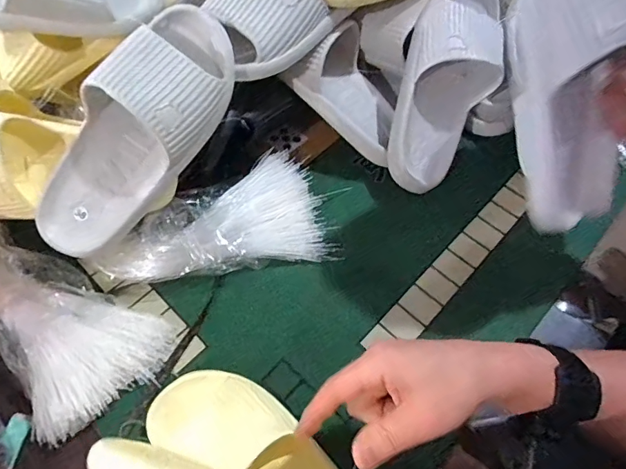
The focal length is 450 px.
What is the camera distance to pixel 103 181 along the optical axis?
1.425 feet

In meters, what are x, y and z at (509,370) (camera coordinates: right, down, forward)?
(0.140, 0.097, 0.318)

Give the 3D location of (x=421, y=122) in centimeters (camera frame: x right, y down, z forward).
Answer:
(13.0, -13.5, 53.1)

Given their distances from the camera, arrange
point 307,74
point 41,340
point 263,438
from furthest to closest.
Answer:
point 307,74 → point 41,340 → point 263,438

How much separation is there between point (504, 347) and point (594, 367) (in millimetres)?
94

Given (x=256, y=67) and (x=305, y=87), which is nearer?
(x=256, y=67)

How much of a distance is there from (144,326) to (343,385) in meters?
0.238

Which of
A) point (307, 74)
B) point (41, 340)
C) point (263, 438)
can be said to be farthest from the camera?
point (307, 74)

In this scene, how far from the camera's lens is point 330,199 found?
543mm

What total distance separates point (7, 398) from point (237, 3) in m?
0.457

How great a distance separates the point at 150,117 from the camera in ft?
1.290

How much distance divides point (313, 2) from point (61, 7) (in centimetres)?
24.5

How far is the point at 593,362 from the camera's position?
0.363 meters

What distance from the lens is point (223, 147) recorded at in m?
0.495

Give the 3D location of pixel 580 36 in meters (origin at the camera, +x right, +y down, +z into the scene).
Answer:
(0.194, -0.143, 0.318)

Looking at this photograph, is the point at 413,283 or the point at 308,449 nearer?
the point at 308,449

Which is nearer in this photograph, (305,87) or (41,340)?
(41,340)

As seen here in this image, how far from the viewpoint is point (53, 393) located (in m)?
0.413

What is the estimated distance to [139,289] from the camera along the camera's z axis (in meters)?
0.496

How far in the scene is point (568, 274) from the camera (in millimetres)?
496

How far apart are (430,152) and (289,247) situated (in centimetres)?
20.6

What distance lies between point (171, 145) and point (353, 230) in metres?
0.226

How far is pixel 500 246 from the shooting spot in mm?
519
